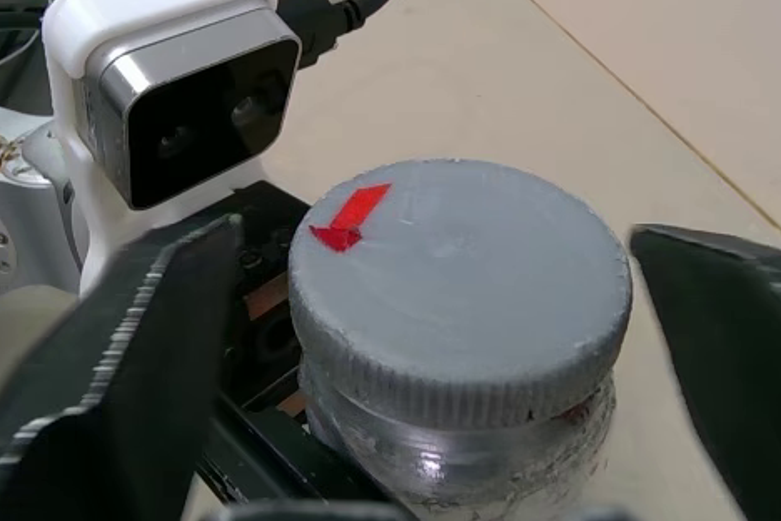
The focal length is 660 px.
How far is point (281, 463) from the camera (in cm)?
11.5
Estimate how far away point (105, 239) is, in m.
0.153
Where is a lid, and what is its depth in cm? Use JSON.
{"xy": [459, 279], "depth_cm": 8.9}
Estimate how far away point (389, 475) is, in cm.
9.3
